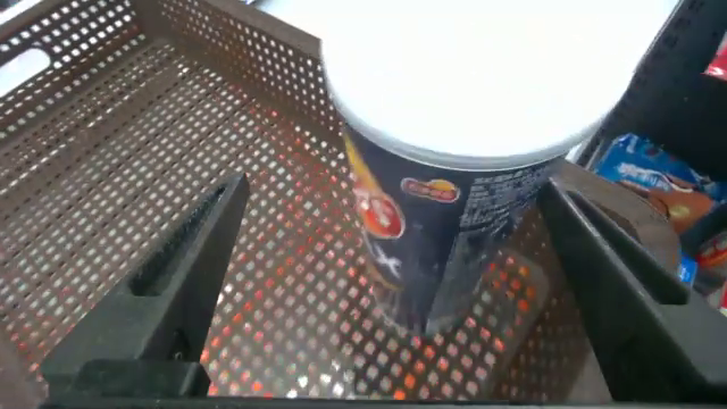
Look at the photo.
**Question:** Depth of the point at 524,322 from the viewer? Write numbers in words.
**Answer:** nine inches

